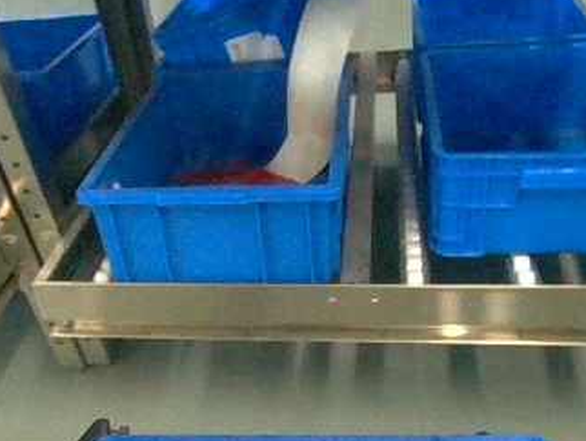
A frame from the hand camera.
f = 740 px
Of the spot at pixel [541, 117] and the spot at pixel [304, 265], is the latter farther from the camera?
Nope.
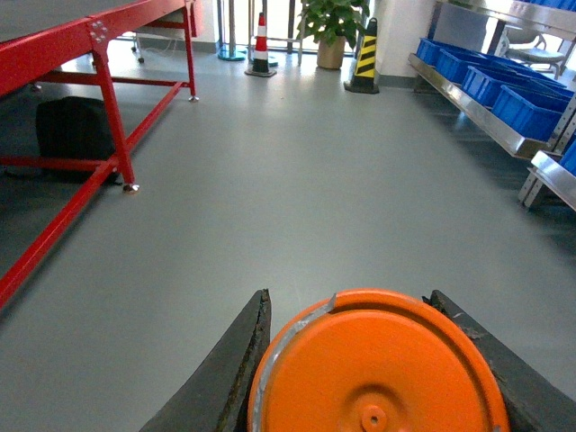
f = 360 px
Of the spot at pixel [422, 403] and the spot at pixel [542, 142], is the latter farther from the camera?
Yep.
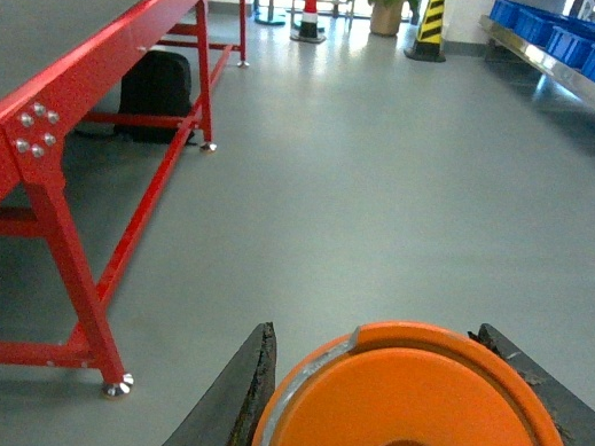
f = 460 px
Of the spot at pixel [493, 399] and the spot at pixel [36, 130], is the latter farther from the camera?
Yep.
